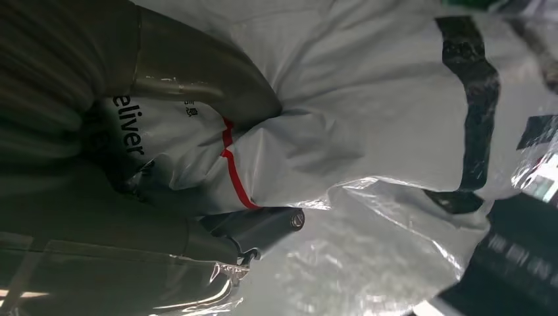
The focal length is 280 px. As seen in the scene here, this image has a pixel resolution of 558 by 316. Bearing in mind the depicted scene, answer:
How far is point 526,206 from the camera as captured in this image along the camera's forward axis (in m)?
0.233
